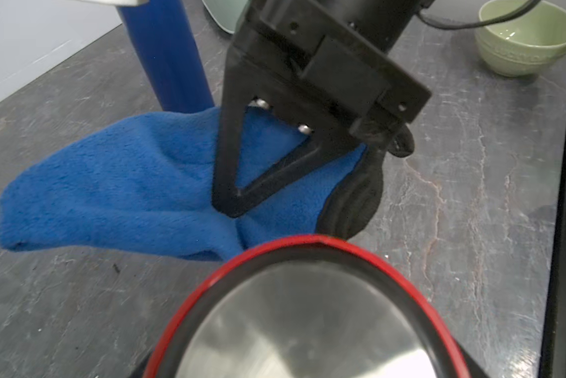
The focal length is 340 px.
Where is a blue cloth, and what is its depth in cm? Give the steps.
Location: (118, 191)
Opposite edges: (176, 256), (183, 114)
Size in pixels = √((183 - 176)² + (256 - 114)²) = 142 px
Actual size ≈ 6.2 cm
Distance from the camera = focal length × actual size / size in pixels = 340 × 6.2 / 142 = 14.8 cm
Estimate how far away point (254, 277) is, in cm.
7.2
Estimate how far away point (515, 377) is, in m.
0.25
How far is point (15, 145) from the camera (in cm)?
43.3
